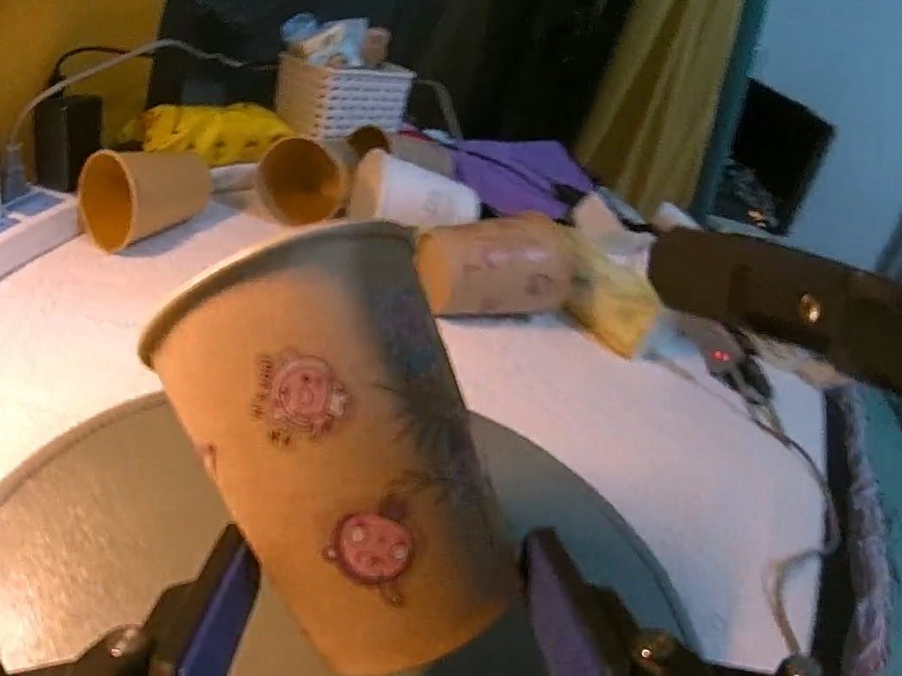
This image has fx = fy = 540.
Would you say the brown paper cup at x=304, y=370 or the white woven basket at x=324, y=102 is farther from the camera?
The white woven basket

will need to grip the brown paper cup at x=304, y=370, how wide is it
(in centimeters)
4.8 cm

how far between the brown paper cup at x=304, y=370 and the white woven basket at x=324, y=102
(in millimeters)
402 mm

